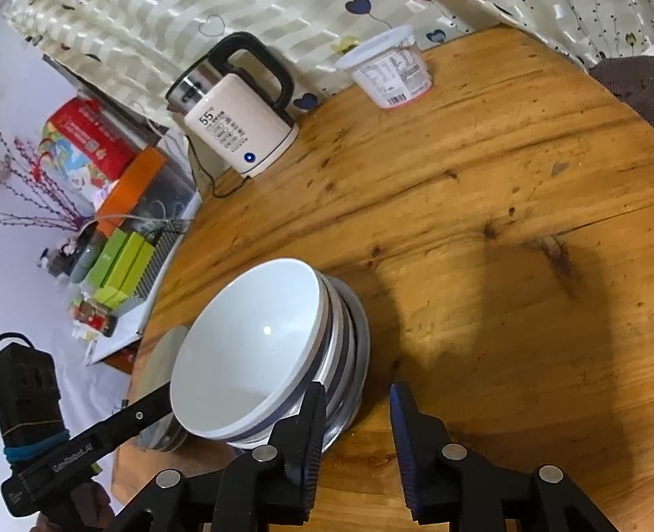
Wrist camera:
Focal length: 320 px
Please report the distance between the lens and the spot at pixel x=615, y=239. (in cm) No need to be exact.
13

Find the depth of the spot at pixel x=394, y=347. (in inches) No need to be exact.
7

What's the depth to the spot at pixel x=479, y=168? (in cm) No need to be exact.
23

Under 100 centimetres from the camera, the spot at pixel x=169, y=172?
yes

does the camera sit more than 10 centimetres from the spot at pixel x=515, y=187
yes

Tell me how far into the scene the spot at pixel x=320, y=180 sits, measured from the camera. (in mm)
386

